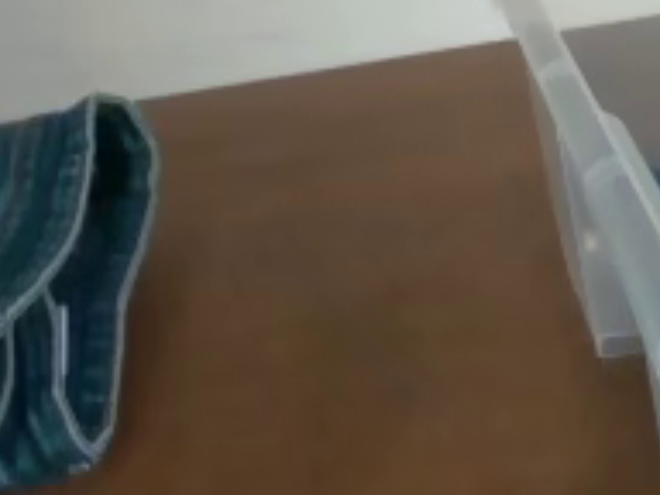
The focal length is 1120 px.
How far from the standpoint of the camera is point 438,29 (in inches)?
24.56

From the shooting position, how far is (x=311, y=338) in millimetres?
426

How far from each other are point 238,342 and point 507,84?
225mm

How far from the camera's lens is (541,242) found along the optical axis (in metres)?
0.449

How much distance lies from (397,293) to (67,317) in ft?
0.395

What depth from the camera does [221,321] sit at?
0.446 metres

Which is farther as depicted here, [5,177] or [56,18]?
[56,18]

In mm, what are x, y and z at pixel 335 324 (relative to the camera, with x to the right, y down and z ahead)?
(4, 29, 429)

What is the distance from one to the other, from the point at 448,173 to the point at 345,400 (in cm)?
15.5

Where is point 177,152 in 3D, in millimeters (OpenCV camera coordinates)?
(-74, -48, 580)

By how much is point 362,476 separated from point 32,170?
0.193m

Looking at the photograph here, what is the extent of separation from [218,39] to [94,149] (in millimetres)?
195

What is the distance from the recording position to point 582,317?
400 millimetres

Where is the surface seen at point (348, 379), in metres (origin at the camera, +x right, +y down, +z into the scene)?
(0.008, 0.046, 0.399)

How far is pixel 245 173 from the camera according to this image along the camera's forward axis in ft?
1.796

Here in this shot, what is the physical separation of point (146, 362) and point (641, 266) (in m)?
0.294

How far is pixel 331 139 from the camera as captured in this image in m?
0.559

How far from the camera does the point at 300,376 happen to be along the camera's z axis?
0.407 meters

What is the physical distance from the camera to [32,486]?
1.264ft
